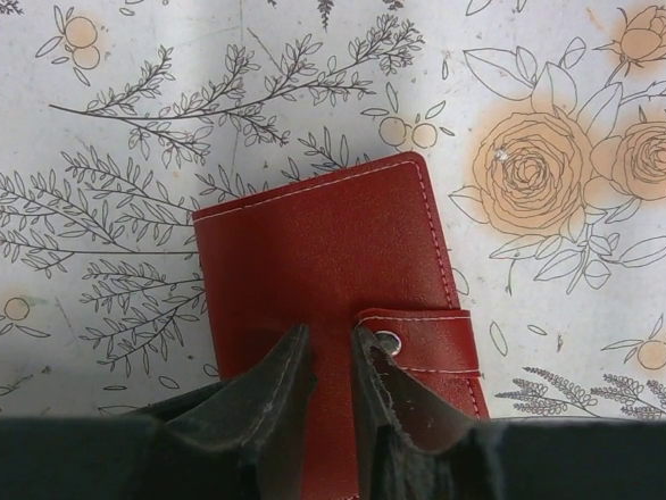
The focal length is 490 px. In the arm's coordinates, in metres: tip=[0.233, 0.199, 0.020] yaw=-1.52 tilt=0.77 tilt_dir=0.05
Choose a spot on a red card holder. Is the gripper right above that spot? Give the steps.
Red card holder: pixel (325, 252)
Where the gripper would land: (329, 335)
Error right in the picture ≈ -0.002 m
Error up in the picture ≈ 0.026 m
Picture right, in the arm's axes = (cos(yaw), sin(yaw)) = (cos(-1.52), sin(-1.52)) = (0.051, -0.999)
Picture up, in the arm's axes = (-sin(yaw), cos(yaw)) = (0.999, 0.051)
Move = error right · picture right + error up · picture up = -0.002 · (0.051, -0.999) + 0.026 · (0.999, 0.051) = (0.026, 0.003) m
Target = tip + move = (0.233, 0.199) + (0.026, 0.003) = (0.259, 0.202) m
Distance to move = √(0.026² + 0.003²) = 0.026 m
Lined up (within 0.02 m)? 0.026 ≥ 0.02, so no
